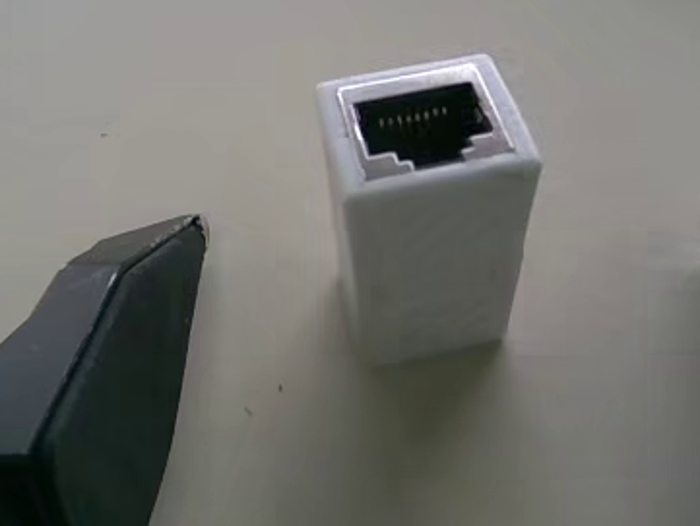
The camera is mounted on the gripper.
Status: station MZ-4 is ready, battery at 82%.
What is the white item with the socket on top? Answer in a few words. A network cable coupler
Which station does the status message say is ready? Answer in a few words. Station MZ-4
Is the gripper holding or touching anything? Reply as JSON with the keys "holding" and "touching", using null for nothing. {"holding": null, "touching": null}
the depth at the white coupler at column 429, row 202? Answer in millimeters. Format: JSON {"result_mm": 79}
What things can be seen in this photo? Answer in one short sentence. A white network coupler stands on a pale surface, with a dark gripper finger at the left.
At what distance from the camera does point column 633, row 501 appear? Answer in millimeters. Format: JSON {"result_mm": 89}
